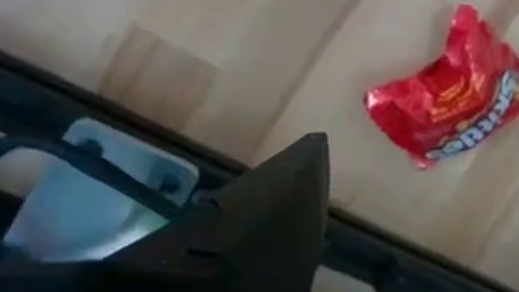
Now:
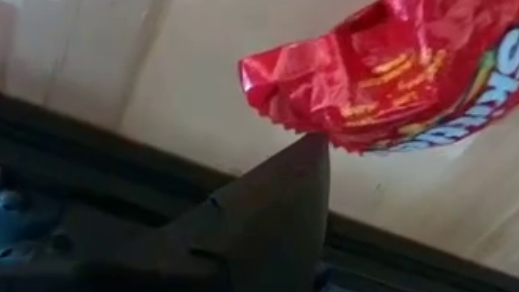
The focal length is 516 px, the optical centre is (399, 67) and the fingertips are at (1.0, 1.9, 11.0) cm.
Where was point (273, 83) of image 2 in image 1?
[391, 98]
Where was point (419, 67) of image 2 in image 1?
[467, 88]
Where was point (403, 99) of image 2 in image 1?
[460, 104]
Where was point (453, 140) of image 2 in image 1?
[474, 143]
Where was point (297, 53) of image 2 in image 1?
[401, 83]
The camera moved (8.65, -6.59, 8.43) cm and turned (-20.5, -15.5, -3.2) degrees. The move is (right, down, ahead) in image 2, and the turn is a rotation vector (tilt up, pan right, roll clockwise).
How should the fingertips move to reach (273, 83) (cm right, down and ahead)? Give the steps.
Match in image 1: (391, 98)
Lens distortion: small
With the camera's turn undone = (391, 98) rotated by (20.5, 15.5, 3.2) degrees = (542, -91)
Shift in x = 542 - 273 = 269 px
Pixels from centre = 542 - 399 = 143 px
Depth = (focal length * move right - pixels from centre * move ahead) / shift = (516 * 8.65 - 143 * 8.43) / 269 = (4463.4 - 1205.49) / 269 = 3257.91 / 269 = 12.1 cm
Right of the camera = (x - centre x) * depth / focal length = (273 - 399) * 12.1 / 516 = -3.0 cm
Down from the camera = (y - centre y) * depth / focal length = (83 - 67) * 12.1 / 516 = 0.4 cm
From the fingertips = (right, down, depth) - fingertips = (-3.0, 0.4, 12.1) - (1.0, 1.9, 11.0) = (-4.0, -1.5, 1.1) cm
Is that point where the fingertips would close? no
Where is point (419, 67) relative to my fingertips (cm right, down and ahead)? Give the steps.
Match in image 1: (467, 88)
Lens distortion: small
With the camera's turn undone = (467, 88) rotated by (20.5, 15.5, 3.2) degrees = (632, -101)
Shift in x = 632 - 419 = 213 px
Pixels from centre = 632 - 399 = 233 px
Depth = (focal length * move right - pixels from centre * move ahead) / shift = (516 * 8.65 - 233 * 8.43) / 213 = (4463.4 - 1964.19) / 213 = 2499.21 / 213 = 11.7 cm
Right of the camera = (x - centre x) * depth / focal length = (419 - 399) * 11.7 / 516 = 0.5 cm
Down from the camera = (y - centre y) * depth / focal length = (67 - 67) * 11.7 / 516 = 0.0 cm
From the fingertips = (right, down, depth) - fingertips = (0.5, 0.0, 11.7) - (1.0, 1.9, 11.0) = (-0.5, -1.9, 0.7) cm
Is that point where the fingertips would close? maybe
